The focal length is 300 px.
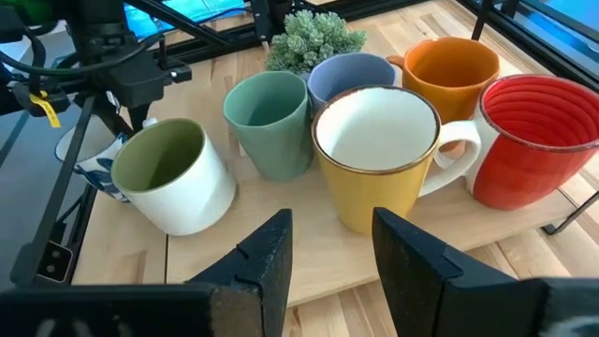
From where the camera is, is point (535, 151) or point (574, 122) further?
point (574, 122)

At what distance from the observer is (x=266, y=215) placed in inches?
13.14

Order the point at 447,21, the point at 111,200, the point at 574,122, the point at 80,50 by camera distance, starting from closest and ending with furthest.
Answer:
the point at 574,122 → the point at 80,50 → the point at 111,200 → the point at 447,21

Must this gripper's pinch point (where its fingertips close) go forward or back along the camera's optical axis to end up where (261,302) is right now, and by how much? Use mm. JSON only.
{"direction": "back", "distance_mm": 50}

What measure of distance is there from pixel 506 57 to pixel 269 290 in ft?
1.95

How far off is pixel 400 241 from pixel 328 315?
10.12 inches

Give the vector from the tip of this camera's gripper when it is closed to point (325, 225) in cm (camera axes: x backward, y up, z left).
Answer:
(-20.7, -3.9, -1.0)

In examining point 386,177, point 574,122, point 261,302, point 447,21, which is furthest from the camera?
point 447,21

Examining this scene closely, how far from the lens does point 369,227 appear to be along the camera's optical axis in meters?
0.28

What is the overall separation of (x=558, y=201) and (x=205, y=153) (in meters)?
0.34

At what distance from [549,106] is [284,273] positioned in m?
0.29

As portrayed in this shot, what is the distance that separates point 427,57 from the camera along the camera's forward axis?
32.7cm

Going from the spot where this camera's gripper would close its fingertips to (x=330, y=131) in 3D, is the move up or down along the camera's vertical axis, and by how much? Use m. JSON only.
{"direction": "up", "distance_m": 0.049}

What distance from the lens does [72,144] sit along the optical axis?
0.24 meters

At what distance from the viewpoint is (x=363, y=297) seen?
308mm

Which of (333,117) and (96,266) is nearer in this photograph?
(333,117)

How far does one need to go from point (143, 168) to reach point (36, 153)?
7.131 feet

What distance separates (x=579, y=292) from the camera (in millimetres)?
35

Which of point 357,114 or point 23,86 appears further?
point 23,86

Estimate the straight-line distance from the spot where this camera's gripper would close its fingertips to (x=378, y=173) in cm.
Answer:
10.6

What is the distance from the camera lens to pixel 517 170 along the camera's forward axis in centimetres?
23.1

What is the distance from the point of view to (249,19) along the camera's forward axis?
73.4 cm

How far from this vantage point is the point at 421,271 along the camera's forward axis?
68 mm

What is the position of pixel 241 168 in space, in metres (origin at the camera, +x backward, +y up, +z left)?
(-0.382, 0.001, 0.080)

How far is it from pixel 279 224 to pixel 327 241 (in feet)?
0.73

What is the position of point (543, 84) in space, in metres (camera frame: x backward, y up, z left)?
(-0.253, 0.072, -0.200)

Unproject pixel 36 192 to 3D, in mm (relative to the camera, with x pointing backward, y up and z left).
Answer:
(-1671, -124, 1494)
